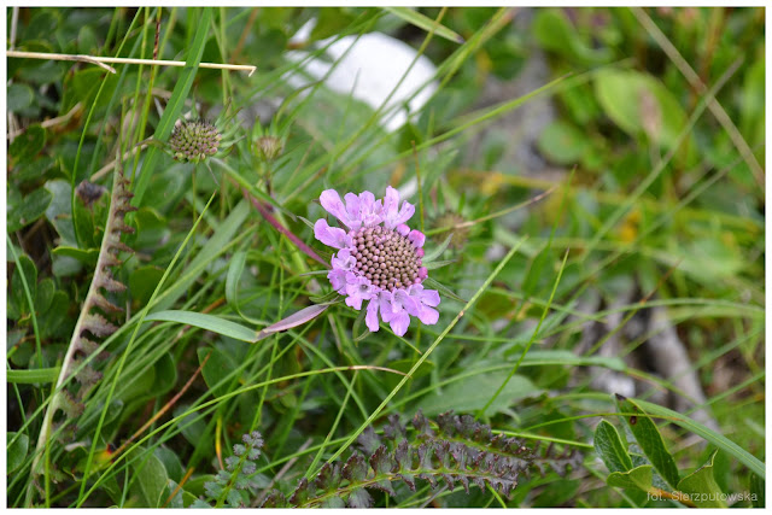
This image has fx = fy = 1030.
how long is the purple flower located at <378, 258> actually, not in the image
Reply in plain English.
=> The real-world length of the purple flower located at <378, 258> comes to approximately 0.031 meters.
wondering how long the flower center florets located at <385, 258> is
Reply in plain English.
=> The object referred to as the flower center florets located at <385, 258> is roughly 0.016 meters long.
